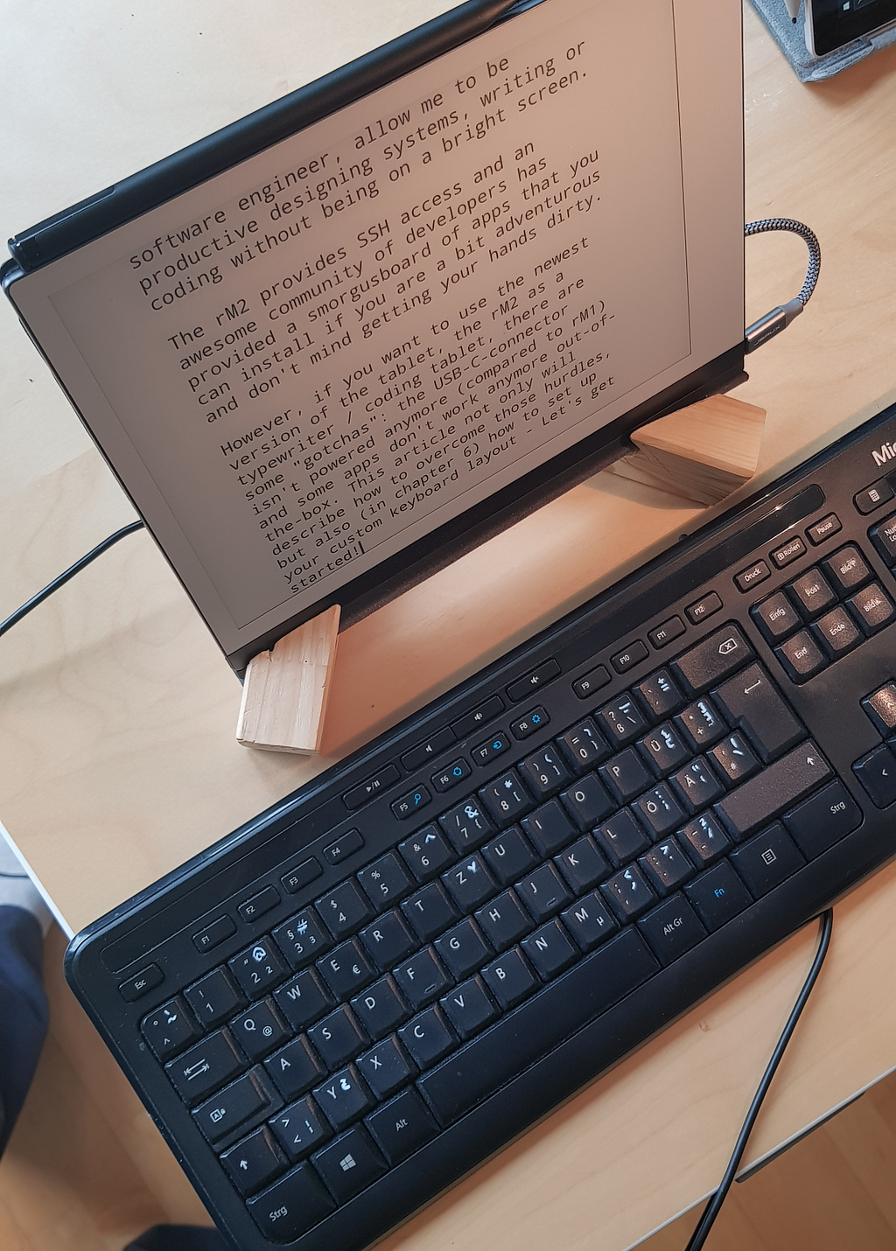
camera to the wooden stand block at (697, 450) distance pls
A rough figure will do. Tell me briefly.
About 54 cm from the camera.

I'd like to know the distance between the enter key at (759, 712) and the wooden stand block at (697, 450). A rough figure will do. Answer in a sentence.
My estimate is 10 cm.

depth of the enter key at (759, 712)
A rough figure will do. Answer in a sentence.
I'd estimate 53 cm.

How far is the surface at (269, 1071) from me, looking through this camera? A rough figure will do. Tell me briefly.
Around 50 cm.

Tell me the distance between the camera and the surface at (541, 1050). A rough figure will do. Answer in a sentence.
I'd say 50 cm.

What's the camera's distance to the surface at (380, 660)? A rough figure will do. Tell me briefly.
Maybe 57 cm.

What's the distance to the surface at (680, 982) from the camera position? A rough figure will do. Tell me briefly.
Roughly 51 cm.

